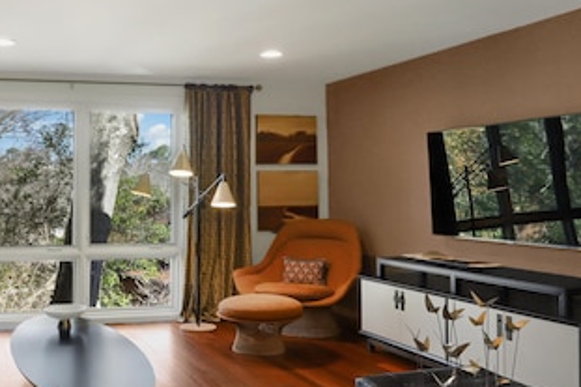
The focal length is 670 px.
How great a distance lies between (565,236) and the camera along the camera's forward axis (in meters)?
4.33

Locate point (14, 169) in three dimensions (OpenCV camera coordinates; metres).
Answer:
(-2.54, -0.22, 5.82)

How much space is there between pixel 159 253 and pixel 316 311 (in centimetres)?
160

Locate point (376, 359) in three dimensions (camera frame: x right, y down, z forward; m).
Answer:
(0.62, 1.24, 5.23)

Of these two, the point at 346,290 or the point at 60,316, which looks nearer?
the point at 60,316

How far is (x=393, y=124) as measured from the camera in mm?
5889

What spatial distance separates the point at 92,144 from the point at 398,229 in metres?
2.87

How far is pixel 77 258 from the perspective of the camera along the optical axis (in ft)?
19.8

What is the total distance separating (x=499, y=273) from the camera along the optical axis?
448 cm

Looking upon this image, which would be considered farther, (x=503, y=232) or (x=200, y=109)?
(x=200, y=109)

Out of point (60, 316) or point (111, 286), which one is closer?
point (60, 316)

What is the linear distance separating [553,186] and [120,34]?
115 inches

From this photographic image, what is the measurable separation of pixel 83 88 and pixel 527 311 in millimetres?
4100

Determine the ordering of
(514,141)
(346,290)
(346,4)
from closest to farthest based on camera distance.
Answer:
(346,4), (514,141), (346,290)

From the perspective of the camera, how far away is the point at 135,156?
20.6 ft

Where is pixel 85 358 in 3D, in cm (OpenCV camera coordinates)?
(-117, 93, 367)

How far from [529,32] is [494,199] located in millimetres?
1116

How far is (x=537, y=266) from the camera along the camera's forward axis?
4.65 metres

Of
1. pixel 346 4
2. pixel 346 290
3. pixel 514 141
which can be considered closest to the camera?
pixel 346 4

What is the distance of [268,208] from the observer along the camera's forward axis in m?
6.65

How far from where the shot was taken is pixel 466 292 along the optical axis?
466 cm

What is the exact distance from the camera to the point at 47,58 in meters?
5.11

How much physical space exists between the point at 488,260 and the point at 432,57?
5.34ft
